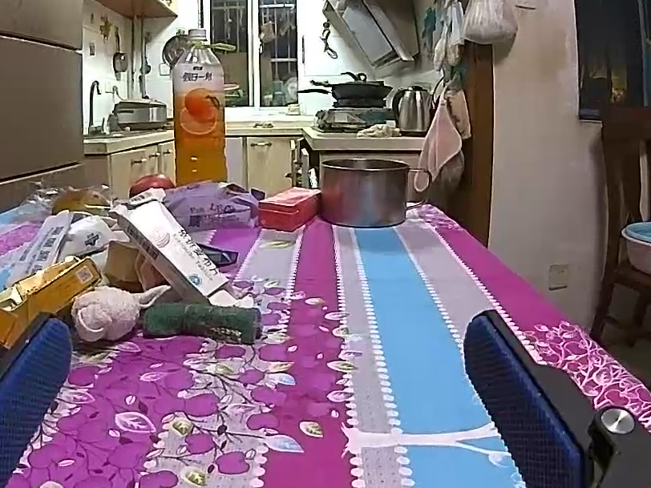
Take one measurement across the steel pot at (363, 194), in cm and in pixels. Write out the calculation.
Actual size ≈ 11.2 cm
Edges: (321, 192), (407, 192)
Size in pixels = 407 − 321 = 86 px
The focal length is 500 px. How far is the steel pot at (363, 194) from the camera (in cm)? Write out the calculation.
Depth = focal length × actual size / size in pixels = 500 × 11.2 / 86 = 65.1 cm
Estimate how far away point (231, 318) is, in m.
0.30
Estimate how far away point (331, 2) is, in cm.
289.9
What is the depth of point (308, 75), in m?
3.62
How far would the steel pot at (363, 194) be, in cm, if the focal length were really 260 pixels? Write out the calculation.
Depth = focal length × actual size / size in pixels = 260 × 11.2 / 86 = 33.9 cm
